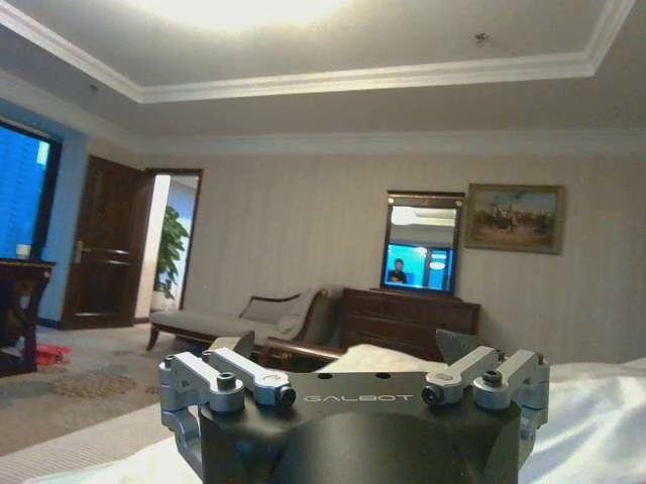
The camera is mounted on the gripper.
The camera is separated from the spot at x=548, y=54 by 2.64 meters.
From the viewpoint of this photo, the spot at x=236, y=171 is 4.60 meters away.
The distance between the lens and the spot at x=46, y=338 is 3.83 meters.
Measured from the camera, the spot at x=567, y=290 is 3.33 meters away.
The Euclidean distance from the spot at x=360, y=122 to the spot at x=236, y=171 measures 1.61 meters.
